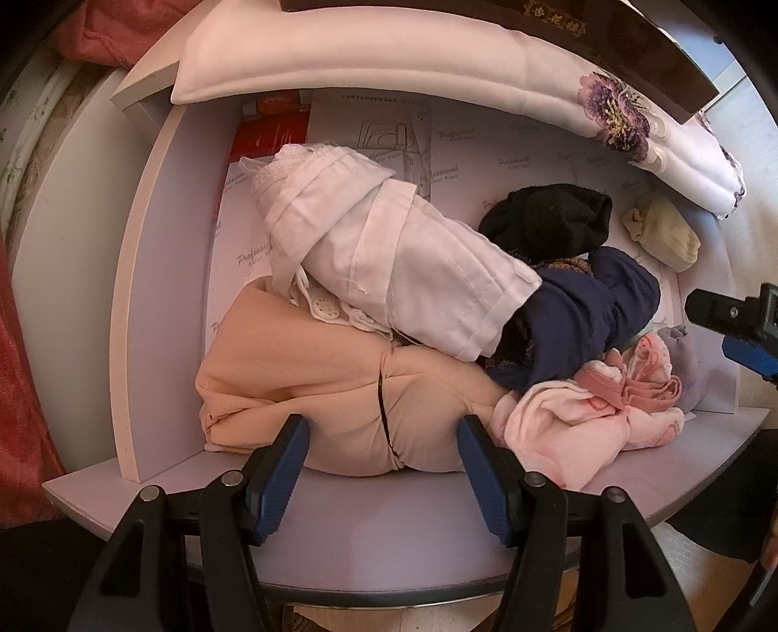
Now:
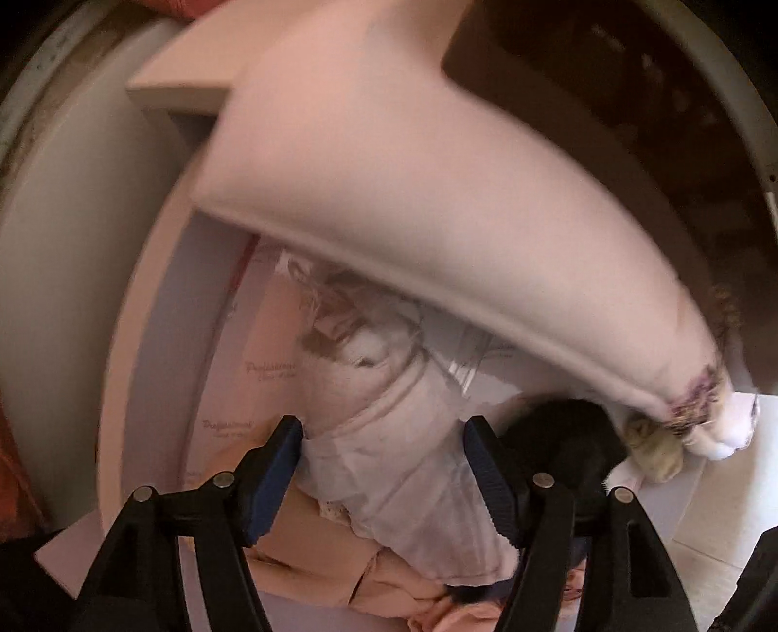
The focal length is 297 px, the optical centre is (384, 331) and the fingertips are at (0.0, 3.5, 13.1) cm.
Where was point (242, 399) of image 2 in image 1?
[238, 286]
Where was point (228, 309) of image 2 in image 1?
[215, 228]
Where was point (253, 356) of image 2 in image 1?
[241, 249]
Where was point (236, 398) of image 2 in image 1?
[233, 288]
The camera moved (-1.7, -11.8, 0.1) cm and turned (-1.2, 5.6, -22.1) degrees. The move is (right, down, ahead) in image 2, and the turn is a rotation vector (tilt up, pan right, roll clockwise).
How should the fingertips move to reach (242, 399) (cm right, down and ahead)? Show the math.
Same point in image 1: (238, 286)
Lens distortion: too large to triangulate
Estimated depth ≈ 16.7 cm
Right of the camera ≈ -8.9 cm
Down from the camera ≈ 4.2 cm
Offset = (right, down, depth) - fingertips = (-8.9, 4.2, 16.7) - (0.0, 3.5, 13.1) = (-8.9, 0.7, 3.6) cm
Is that point where the fingertips would close? no
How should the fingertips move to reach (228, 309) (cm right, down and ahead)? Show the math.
Same point in image 1: (215, 228)
Lens distortion: too large to triangulate
Estimated depth ≈ 17.1 cm
Right of the camera ≈ -9.9 cm
Down from the camera ≈ -1.4 cm
Offset = (right, down, depth) - fingertips = (-9.9, -1.4, 17.1) - (0.0, 3.5, 13.1) = (-9.9, -4.9, 4.0) cm
Is that point where the fingertips would close? no
